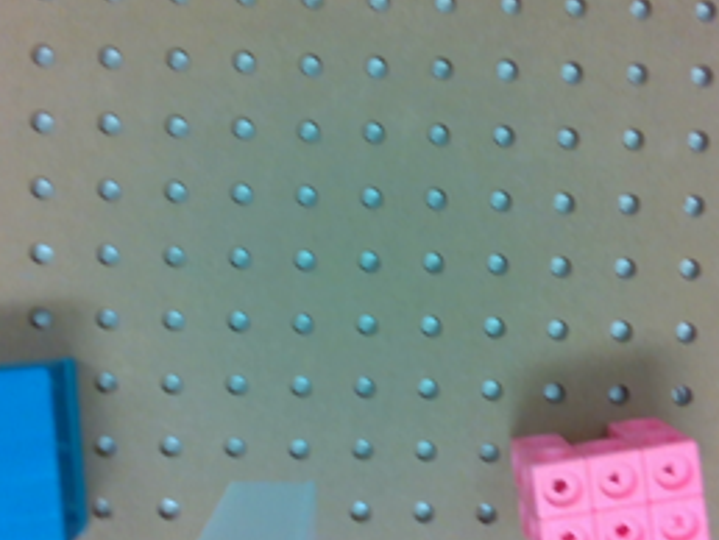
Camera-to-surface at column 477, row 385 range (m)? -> about 0.340 m
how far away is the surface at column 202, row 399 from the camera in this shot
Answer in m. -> about 0.337 m
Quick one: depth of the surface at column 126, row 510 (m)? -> about 0.339 m
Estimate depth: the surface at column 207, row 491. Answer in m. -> about 0.339 m
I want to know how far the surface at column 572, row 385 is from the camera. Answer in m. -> about 0.341 m
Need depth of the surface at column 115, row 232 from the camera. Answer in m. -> about 0.333 m
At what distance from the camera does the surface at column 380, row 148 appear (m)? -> about 0.334 m
